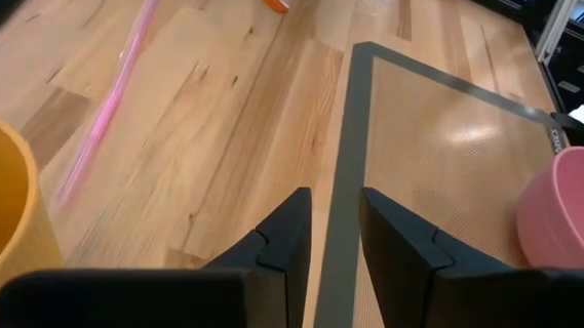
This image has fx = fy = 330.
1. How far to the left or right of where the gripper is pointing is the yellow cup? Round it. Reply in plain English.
The side-to-side move that centers the gripper on the yellow cup is 5 inches left.
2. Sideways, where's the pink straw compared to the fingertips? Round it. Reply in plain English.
Lining my fingers up with the pink straw takes a sideways move of 7 inches left.
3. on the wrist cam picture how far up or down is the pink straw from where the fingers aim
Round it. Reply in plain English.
The TCP, moving up or down in the tool frame to center on the pink straw, needs to go 2 inches up.
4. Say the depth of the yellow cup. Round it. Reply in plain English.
Judging by eye, the yellow cup is 5 inches from the camera.
